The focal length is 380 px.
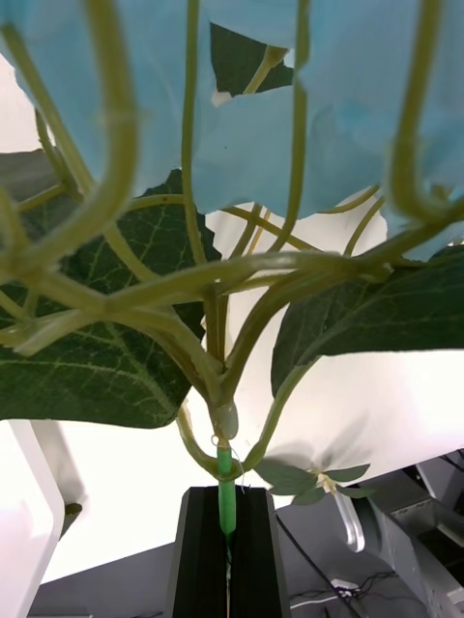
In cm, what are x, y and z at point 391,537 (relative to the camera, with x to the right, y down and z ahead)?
(28.9, 41.1, 67.3)

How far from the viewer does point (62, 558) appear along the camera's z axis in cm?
38.1

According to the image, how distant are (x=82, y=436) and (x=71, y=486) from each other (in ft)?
0.200

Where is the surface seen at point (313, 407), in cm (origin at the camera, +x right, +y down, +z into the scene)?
(8.2, 9.7, 37.0)

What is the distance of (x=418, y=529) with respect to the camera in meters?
0.655

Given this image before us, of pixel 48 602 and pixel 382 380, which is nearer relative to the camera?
pixel 382 380

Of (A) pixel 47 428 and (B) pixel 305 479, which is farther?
(B) pixel 305 479

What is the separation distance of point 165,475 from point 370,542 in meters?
0.560

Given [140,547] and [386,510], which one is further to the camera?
[386,510]

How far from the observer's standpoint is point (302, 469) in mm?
412

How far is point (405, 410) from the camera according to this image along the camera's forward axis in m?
0.417

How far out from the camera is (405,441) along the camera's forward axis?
451 mm

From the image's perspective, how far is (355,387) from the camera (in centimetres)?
37.3

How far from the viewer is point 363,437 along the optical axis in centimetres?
42.1

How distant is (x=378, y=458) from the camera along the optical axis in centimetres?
45.3

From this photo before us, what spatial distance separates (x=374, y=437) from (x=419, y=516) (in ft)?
1.221

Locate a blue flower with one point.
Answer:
(319, 126)

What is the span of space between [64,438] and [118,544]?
0.560ft
